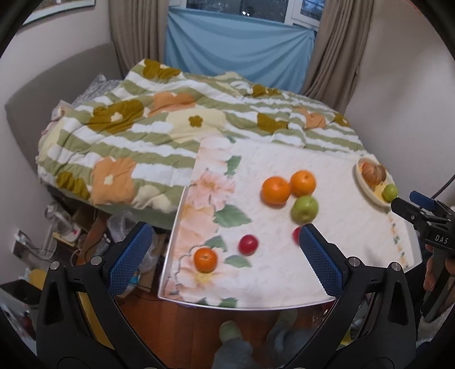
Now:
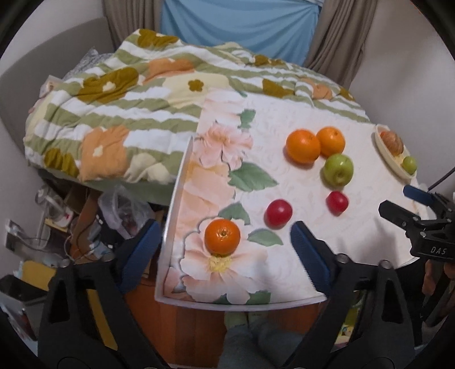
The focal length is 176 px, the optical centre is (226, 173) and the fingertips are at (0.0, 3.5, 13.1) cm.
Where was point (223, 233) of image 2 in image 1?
[205, 257]
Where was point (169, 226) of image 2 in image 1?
[169, 249]
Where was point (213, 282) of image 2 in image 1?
[198, 290]
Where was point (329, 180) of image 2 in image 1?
[295, 218]
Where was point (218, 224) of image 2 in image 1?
[202, 250]
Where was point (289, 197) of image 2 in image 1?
[259, 231]
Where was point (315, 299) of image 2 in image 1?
[275, 307]
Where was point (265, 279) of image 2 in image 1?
[236, 290]
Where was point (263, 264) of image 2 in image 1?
[235, 280]
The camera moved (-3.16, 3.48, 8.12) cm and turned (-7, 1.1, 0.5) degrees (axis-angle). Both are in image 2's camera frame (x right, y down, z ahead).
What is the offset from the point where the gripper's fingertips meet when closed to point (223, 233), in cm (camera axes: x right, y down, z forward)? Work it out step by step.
Same point in image 1: (205, 257)
Lens distortion: too large to triangulate
Depth: about 16.2 cm
Right of the camera: about -0.3 cm
Down from the camera: about 5.8 cm
Offset = (right, down, depth) - fingertips = (-0.3, 5.8, 16.2) - (0.0, 3.5, 13.1) = (-0.3, 2.3, 3.1) cm
If I closed now, would that point be between the fingertips? no
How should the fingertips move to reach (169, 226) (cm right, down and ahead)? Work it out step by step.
Same point in image 1: (169, 249)
Lens distortion: too large to triangulate
Depth: about 15.3 cm
Right of the camera: about -5.4 cm
Down from the camera: about 4.9 cm
Offset = (right, down, depth) - fingertips = (-5.4, 4.9, 15.3) - (0.0, 3.5, 13.1) = (-5.4, 1.4, 2.2) cm
If I closed now, would that point be between the fingertips? no
